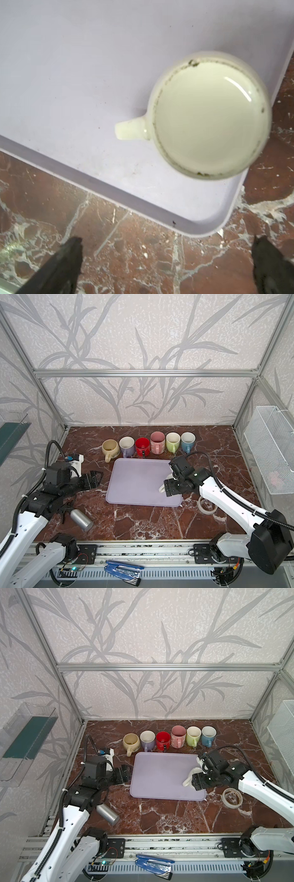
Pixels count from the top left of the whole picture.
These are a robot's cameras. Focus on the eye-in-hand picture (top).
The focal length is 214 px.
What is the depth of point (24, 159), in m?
0.22
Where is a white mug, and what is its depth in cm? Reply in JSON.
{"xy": [211, 117], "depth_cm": 9.9}
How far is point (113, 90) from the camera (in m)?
0.21
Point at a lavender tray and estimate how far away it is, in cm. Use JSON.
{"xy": [33, 32], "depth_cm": 22.5}
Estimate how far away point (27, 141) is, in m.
0.23
